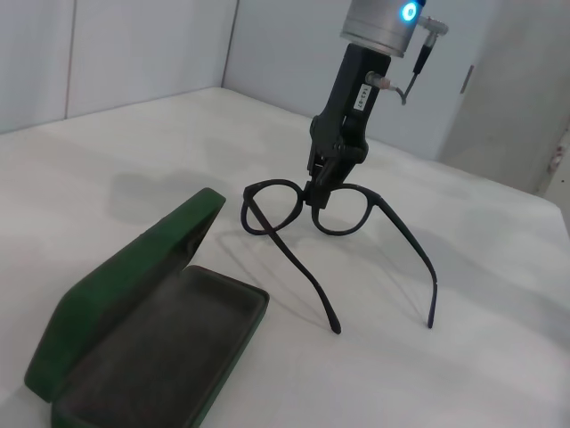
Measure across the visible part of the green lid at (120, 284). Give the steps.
Physical size ≈ 16.3 cm
Opposite edges: (25, 382), (213, 191)
Size in the image = √((213 − 25)² + (382 − 191)²) = 268 px
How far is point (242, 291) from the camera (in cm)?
39.4
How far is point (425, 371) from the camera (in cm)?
37.9
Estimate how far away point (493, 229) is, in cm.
66.0
